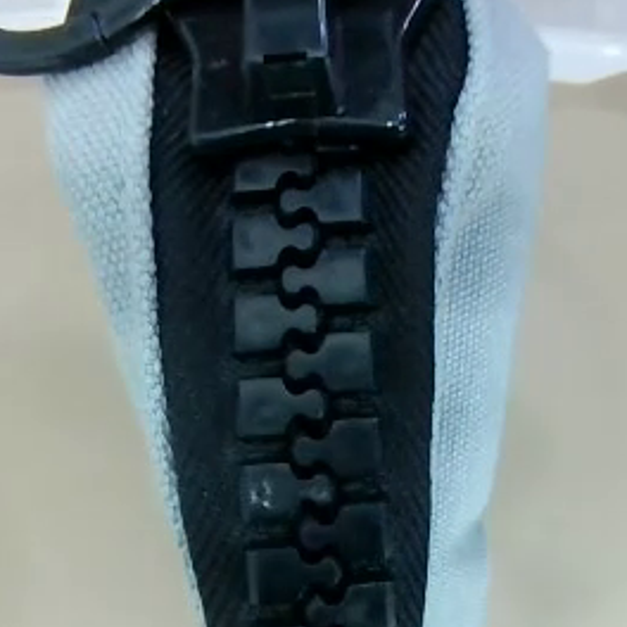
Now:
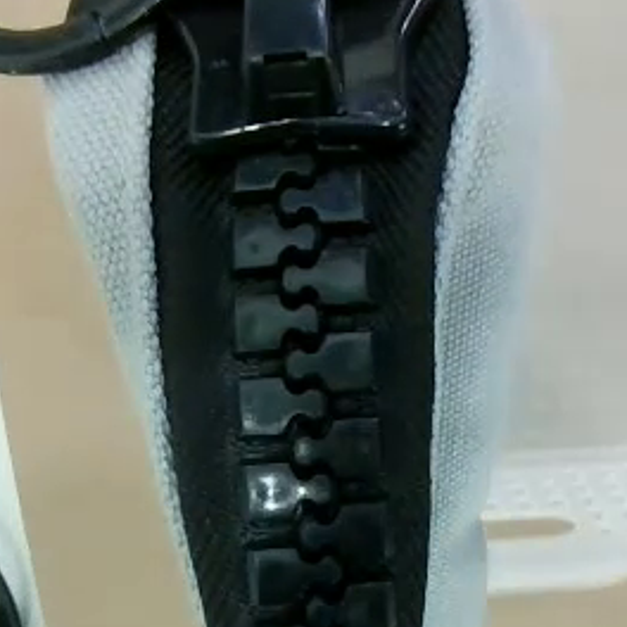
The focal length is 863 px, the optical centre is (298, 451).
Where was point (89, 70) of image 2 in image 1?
on the gripper
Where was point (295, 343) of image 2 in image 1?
moved
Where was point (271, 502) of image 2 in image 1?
moved
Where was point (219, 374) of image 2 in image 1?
on the gripper
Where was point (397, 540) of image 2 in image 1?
on the gripper
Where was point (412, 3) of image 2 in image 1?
on the gripper
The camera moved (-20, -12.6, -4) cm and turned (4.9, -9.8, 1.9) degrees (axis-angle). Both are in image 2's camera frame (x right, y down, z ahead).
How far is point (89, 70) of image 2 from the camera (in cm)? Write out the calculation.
In image 1: it moves with the camera, so can't triangulate
Depth ≈ 8.2 cm
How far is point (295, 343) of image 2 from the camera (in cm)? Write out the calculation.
In image 1: it moved, so can't triangulate
Depth ≈ 7.5 cm
